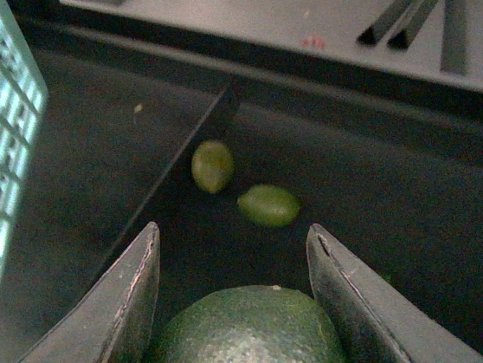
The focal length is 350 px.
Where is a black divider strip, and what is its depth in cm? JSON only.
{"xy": [214, 120], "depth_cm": 61.7}
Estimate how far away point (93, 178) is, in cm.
57.3
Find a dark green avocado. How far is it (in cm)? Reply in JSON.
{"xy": [250, 329], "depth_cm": 7.0}
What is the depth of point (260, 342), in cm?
6.7
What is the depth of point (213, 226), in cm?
50.4
